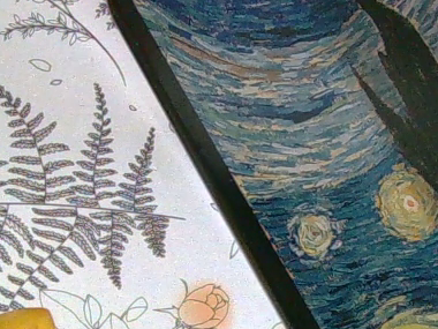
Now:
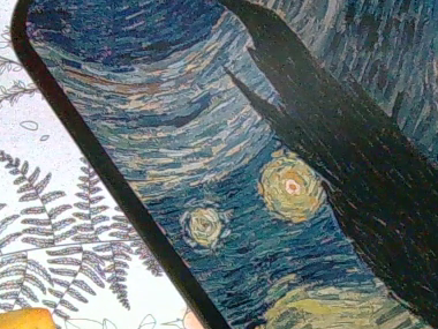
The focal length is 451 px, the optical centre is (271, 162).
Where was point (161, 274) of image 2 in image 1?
[164, 255]
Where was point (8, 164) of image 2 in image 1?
[6, 102]
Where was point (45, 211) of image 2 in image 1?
[40, 164]
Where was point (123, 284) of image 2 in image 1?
[118, 259]
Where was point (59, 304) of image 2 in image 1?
[36, 270]
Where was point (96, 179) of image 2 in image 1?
[108, 139]
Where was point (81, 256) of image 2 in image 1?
[74, 221]
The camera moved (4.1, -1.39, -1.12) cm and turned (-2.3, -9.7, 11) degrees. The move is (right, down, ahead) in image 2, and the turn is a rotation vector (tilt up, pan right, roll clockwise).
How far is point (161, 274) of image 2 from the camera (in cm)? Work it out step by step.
In image 1: (164, 255)
Lens distortion: small
With the camera's turn undone = (164, 255) rotated by (2.3, 9.7, -11) degrees = (260, 245)
Disparity in x = 260 - 161 = 99 px
Pixels from centre = 260 - 271 = -11 px
Depth = (focal length × move right - pixels from centre × move ahead) / disparity = (451 × 4.1 - (-11) × (-1.12)) / 99 = (1849.1 - 12.32) / 99 = 1836.78 / 99 = 18.6 cm
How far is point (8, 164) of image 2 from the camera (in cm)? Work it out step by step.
In image 1: (6, 102)
Lens distortion: small
With the camera's turn undone = (6, 102) rotated by (2.3, 9.7, -11) degrees = (92, 130)
Disparity in x = 92 - 8 = 84 px
Pixels from centre = 92 - 271 = -179 px
Depth = (focal length × move right - pixels from centre × move ahead) / disparity = (451 × 4.1 - (-179) × (-1.12)) / 84 = (1849.1 - 200.48) / 84 = 1648.62 / 84 = 19.6 cm
